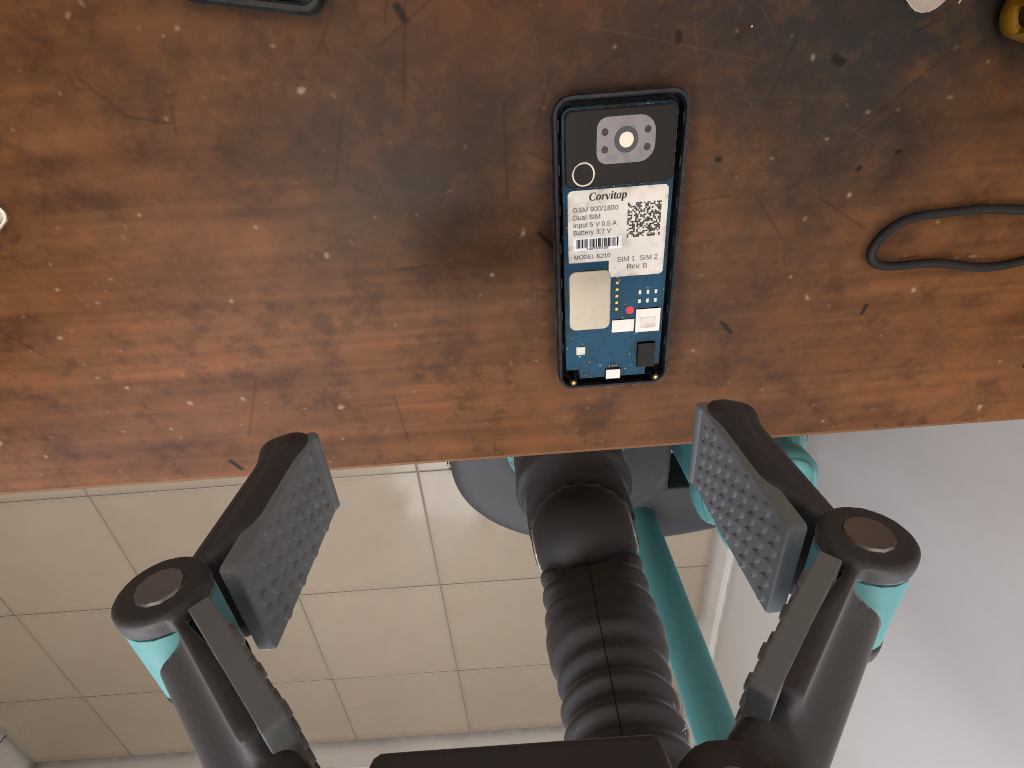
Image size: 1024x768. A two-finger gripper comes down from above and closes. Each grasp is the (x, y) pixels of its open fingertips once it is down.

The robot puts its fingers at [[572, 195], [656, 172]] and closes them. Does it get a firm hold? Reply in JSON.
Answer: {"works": false, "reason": "too_narrow"}

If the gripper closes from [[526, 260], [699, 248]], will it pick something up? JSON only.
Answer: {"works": true}

